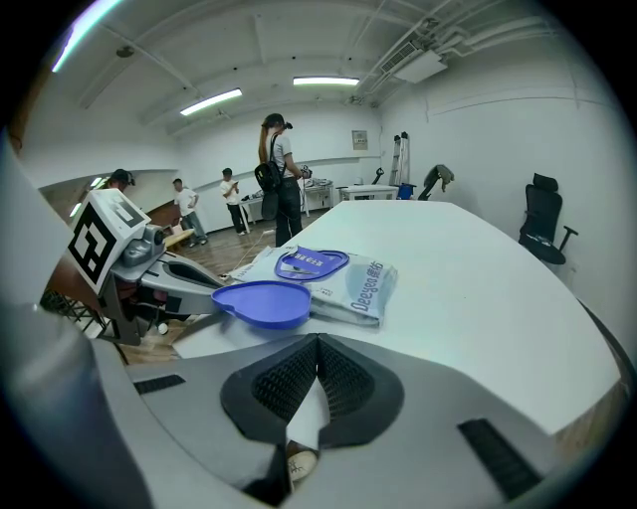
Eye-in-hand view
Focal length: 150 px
What's the front-to-back distance from the spot at x=370, y=238 to the spot at x=388, y=223, relative to the camera? In meters, please. Number only.
=> 0.08
How distant is the spot at x=405, y=194 from the spot at x=388, y=223? In meters, please. Number only.
=> 2.25
From the camera, how far is the spot at x=206, y=234? In meters, please. Number only.
=> 3.84
Compute the norm of the vector from the spot at x=363, y=136 to the spot at x=206, y=234. In meters, please. Number only.
=> 5.32
I'd like to know the distance between the spot at x=231, y=205 and the spot at x=252, y=193. In meters, please. Number only.
=> 1.02
Let me know the depth of the spot at x=231, y=205. In meters, please. Number only.
=> 2.88
